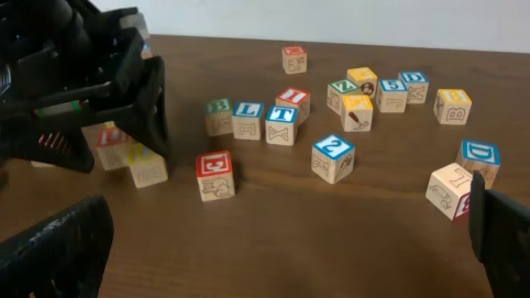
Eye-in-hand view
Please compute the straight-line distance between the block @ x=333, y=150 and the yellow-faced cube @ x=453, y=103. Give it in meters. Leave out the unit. 0.167
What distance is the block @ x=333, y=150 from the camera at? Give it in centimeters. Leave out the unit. 32.8
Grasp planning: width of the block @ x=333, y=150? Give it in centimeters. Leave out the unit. 4.4
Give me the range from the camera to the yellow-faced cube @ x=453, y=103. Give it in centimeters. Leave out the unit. 40.1
